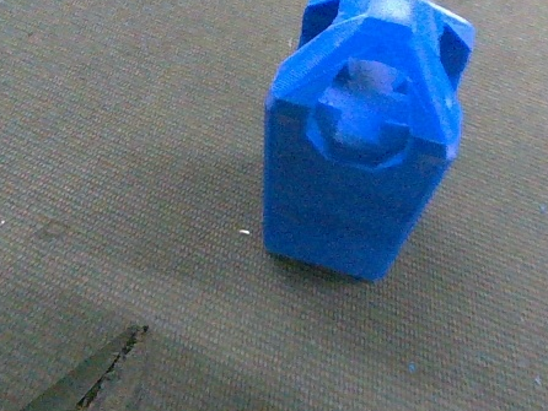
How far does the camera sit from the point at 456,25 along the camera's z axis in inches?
5.44

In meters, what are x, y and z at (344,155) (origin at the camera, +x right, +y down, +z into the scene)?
(0.018, -0.013, 0.122)

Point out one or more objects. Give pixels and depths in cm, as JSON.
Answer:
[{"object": "dark grey woven table mat", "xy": [96, 85], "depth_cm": 22.1}]

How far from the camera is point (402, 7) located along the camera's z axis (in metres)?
0.111

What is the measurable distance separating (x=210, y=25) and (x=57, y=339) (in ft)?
0.526

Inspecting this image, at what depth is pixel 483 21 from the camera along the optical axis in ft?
0.879

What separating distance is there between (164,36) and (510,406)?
0.216 m

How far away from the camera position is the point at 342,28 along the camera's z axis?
110 mm

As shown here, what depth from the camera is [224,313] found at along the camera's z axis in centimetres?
17.2

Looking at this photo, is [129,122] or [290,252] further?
[129,122]

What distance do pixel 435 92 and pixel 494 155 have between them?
0.402 ft

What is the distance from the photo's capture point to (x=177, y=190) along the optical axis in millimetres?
196

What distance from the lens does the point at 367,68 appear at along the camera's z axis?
10.1cm

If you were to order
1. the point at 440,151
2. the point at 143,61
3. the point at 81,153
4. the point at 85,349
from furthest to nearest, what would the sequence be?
the point at 143,61 > the point at 81,153 > the point at 85,349 > the point at 440,151

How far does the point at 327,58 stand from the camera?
0.362ft

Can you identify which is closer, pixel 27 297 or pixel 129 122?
pixel 27 297

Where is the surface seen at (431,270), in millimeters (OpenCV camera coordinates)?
(60, 25, 185)
